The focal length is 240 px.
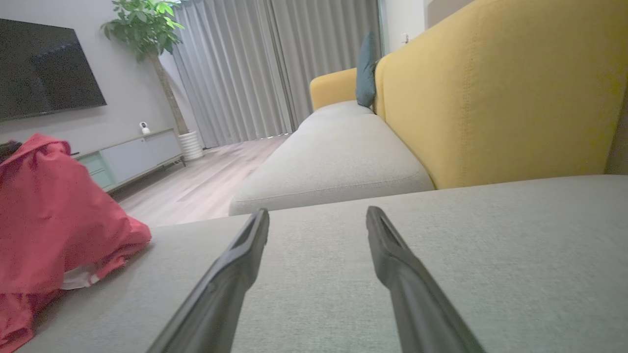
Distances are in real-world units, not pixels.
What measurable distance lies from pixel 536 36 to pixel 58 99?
3.107 meters

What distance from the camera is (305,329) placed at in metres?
0.208

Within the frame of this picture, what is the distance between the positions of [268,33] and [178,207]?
2.816 metres

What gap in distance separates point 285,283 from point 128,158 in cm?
273.1

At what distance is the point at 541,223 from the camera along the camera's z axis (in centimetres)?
26.7

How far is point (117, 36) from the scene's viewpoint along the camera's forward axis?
8.768 ft

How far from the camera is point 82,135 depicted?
2269 mm

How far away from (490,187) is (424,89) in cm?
35.2

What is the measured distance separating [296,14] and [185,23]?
1.620 meters

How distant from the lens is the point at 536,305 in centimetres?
18.3

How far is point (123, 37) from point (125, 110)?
86.4 cm

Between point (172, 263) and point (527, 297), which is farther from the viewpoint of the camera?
point (172, 263)

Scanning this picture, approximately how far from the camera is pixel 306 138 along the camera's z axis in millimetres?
1088

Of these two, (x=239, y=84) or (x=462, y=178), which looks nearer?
(x=462, y=178)

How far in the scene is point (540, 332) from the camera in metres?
0.165

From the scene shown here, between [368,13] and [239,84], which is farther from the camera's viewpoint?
[239,84]

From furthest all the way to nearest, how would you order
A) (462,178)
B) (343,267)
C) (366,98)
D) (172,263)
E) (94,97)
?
(94,97)
(366,98)
(462,178)
(172,263)
(343,267)

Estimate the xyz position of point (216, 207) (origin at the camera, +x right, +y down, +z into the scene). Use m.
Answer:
(-0.633, 0.070, 1.573)

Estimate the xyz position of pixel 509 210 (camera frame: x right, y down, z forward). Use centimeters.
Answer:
(25.0, 1.8, 30.5)

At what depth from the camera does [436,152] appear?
583 millimetres

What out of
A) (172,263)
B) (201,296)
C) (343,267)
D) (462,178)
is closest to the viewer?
(201,296)

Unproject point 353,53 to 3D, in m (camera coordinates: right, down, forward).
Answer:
(0.532, -1.936, 3.243)

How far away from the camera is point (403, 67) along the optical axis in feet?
2.801
